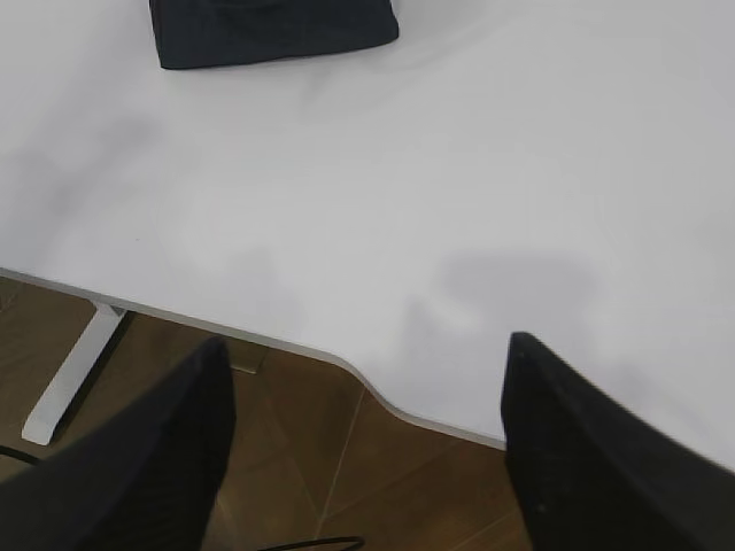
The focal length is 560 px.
Tell me the distance from the camera to the white table leg at pixel (69,380).
=> 111.5 cm
What distance separates point (44,452) from the camera?
=> 105.4 cm
Find the real distance, not the image one, between the white table leg at pixel (69,380) and point (449,272).
=> 98.9 cm
between point (449,272) and point (179,462) which is further from camera
=> Point (449,272)
Looking at this photo, what's the depth of point (660,77)?
=> 51.4 cm
Distance from camera to point (388,226) minus distance to point (610,533): what is it?
=> 36.0 cm
what is distance of point (40,132) to the camera
=> 51.0 cm
what is distance between point (660,77) and point (388,226)
=> 29.7 cm
